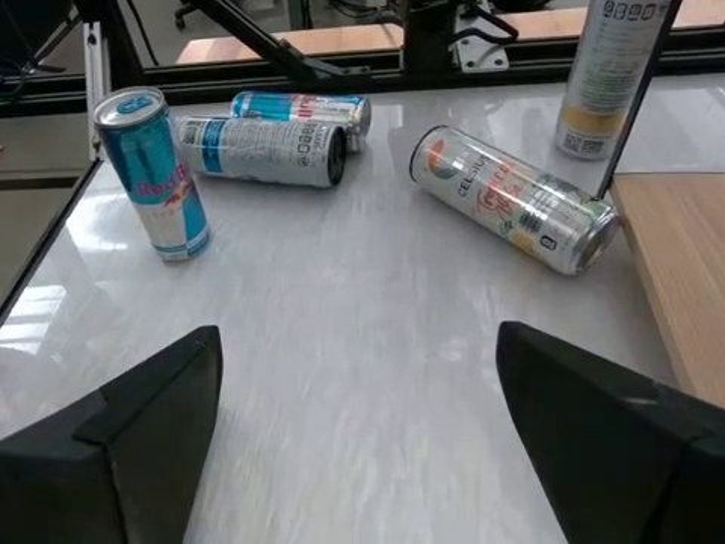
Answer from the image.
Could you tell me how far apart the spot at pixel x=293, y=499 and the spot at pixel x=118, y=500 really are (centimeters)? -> about 24.3 centimeters
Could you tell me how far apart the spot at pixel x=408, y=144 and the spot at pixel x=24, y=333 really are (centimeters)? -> about 38.8 centimeters
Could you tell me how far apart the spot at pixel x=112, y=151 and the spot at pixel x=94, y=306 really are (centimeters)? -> about 13.3 centimeters
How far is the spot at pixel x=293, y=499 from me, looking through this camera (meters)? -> about 0.279 meters
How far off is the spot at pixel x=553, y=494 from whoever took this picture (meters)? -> about 0.090 meters
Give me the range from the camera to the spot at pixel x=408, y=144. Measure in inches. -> about 19.7 inches
